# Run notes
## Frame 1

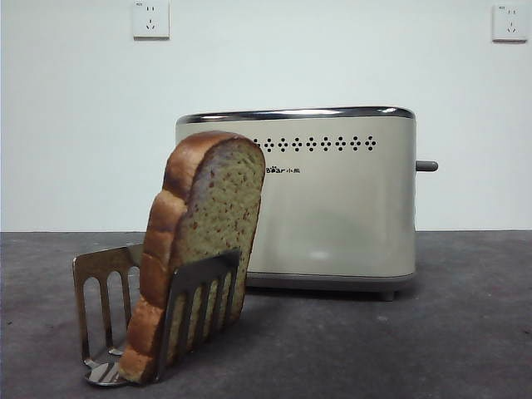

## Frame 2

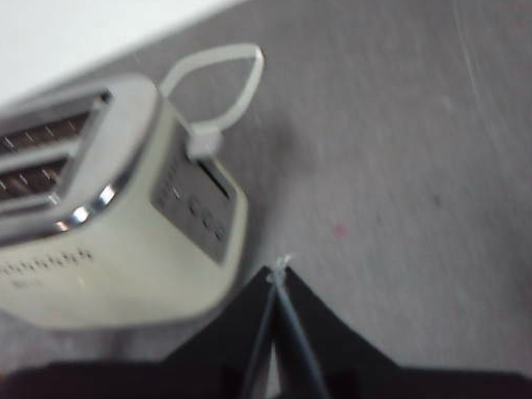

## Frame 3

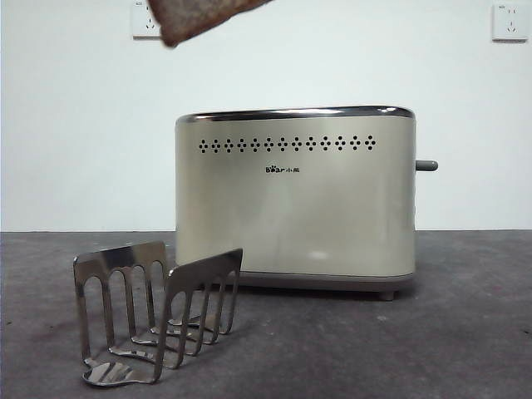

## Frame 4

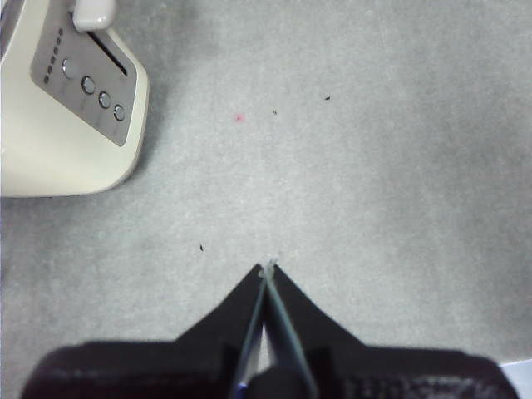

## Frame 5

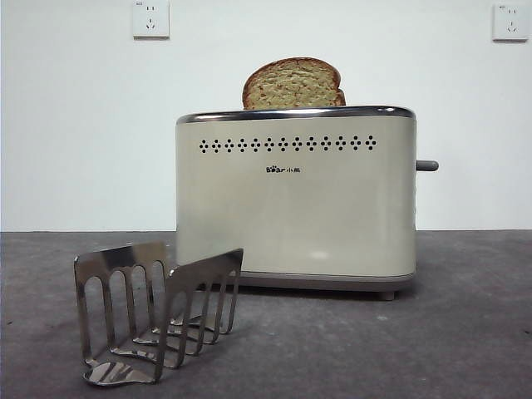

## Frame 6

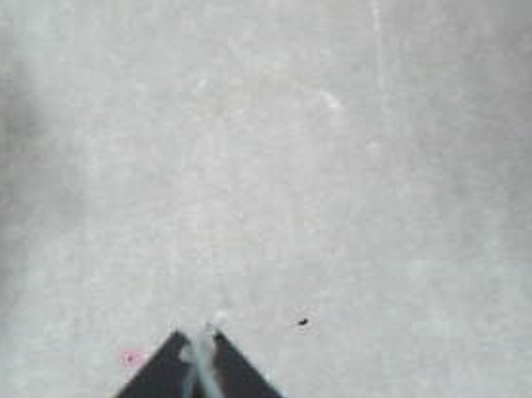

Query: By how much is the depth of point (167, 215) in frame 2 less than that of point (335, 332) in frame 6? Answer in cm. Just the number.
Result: 9.5
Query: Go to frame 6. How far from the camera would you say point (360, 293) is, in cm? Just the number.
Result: 44.6
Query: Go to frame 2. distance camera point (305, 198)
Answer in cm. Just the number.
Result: 47.1
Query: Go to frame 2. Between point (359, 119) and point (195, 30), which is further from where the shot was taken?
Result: point (195, 30)
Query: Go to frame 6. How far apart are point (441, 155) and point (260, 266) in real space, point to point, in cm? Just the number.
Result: 11.4
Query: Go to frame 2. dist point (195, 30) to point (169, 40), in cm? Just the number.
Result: 5.1
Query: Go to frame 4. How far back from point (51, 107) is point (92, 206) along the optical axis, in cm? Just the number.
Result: 12.3
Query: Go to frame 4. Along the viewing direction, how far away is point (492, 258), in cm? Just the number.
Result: 30.0
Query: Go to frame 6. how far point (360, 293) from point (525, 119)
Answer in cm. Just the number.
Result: 13.1
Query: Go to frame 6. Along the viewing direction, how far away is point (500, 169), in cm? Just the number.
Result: 46.4
